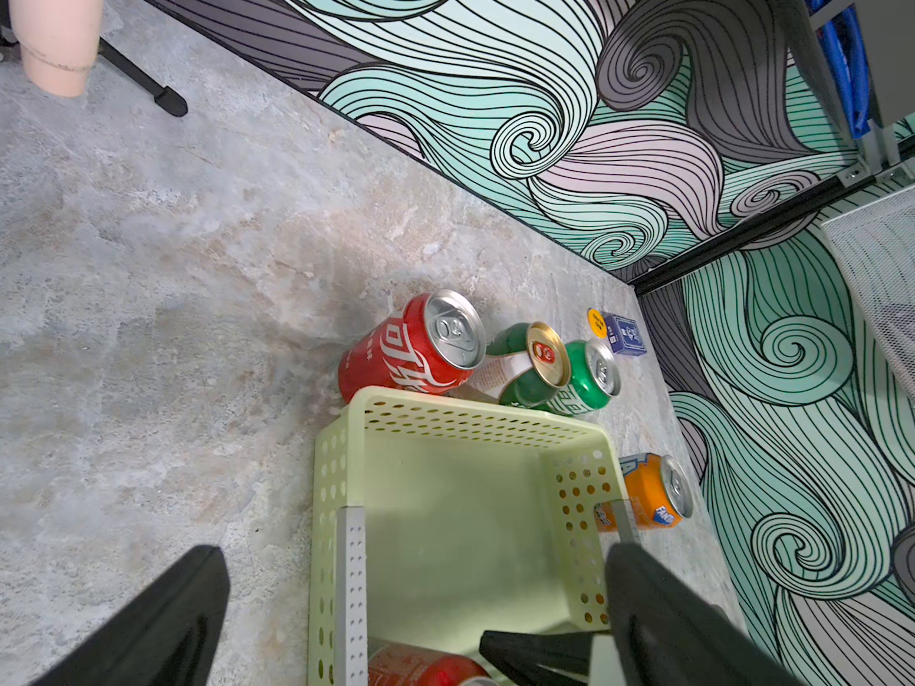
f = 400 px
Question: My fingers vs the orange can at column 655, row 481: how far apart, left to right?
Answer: 22 cm right.

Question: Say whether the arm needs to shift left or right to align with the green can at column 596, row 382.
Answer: Right.

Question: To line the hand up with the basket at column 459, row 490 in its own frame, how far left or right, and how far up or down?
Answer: 4 cm right; 19 cm down.

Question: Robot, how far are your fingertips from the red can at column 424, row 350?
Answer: 16 cm.

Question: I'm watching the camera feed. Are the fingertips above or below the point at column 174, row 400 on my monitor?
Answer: Below.

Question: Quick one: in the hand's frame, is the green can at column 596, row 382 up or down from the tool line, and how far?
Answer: 11 cm down.

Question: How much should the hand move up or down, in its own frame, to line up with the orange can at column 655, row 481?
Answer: 19 cm down.

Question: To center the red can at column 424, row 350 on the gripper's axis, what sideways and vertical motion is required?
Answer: 1 cm right; 3 cm down.

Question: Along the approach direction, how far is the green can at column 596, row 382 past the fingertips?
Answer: 24 cm.

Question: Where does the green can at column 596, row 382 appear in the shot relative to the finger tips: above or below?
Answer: Above.

